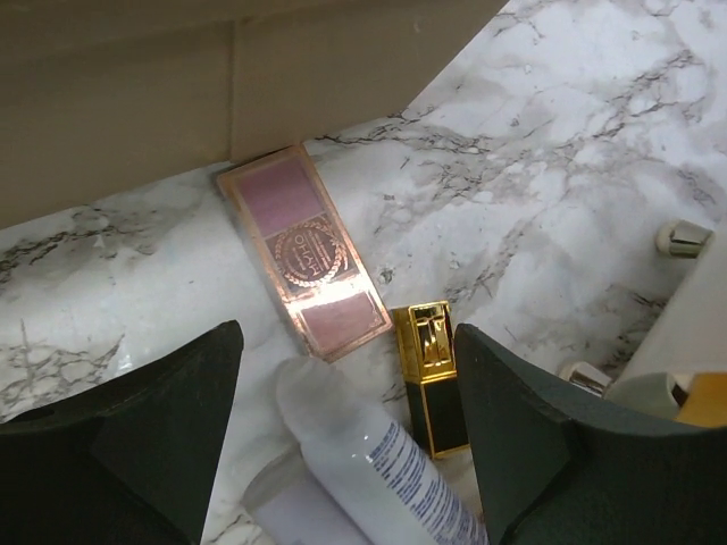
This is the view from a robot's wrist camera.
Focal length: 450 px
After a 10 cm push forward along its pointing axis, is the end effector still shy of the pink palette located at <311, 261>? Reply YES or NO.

NO

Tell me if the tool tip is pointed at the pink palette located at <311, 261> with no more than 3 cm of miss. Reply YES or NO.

NO

